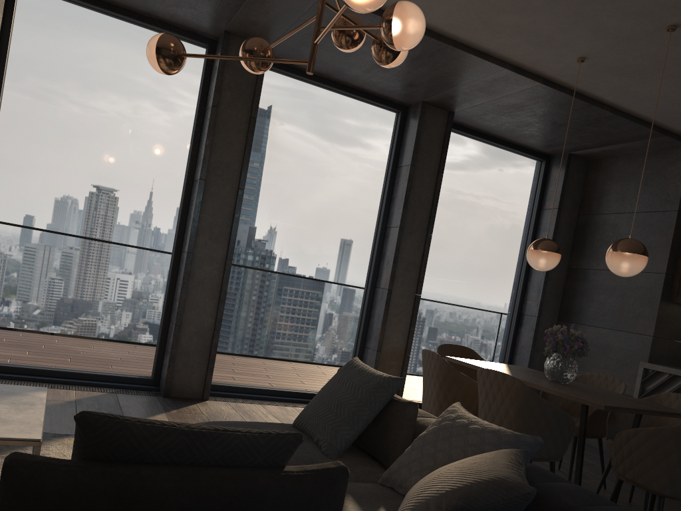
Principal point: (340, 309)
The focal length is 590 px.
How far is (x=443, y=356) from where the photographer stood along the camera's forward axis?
16.2 feet

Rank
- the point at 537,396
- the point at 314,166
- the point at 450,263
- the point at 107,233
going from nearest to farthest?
the point at 537,396
the point at 107,233
the point at 314,166
the point at 450,263

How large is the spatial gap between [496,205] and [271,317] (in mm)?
2799

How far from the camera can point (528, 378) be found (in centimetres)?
383

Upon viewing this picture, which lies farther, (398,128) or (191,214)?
(398,128)

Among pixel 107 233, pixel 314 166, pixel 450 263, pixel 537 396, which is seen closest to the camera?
pixel 537 396

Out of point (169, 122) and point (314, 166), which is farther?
point (314, 166)

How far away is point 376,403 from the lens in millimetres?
2716

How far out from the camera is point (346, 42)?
10.2 ft

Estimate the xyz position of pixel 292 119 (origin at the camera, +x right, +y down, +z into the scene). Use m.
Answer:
(-0.43, -1.73, 5.34)

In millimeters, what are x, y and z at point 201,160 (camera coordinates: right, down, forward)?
(-1139, -1220, 4800)

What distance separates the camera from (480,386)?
3.42 meters

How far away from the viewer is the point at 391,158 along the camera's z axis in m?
5.79

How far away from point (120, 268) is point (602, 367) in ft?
15.5

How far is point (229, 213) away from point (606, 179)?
13.3 ft

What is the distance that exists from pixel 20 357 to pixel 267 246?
7.26ft

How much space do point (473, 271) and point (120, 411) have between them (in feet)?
12.8

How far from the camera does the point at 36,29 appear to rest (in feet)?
14.5

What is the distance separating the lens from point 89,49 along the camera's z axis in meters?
4.59

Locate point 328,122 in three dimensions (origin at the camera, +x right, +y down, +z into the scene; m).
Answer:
(-0.11, -1.74, 5.48)

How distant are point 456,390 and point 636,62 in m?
2.64

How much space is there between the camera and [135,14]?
4.66 metres

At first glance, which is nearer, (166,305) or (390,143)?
(166,305)
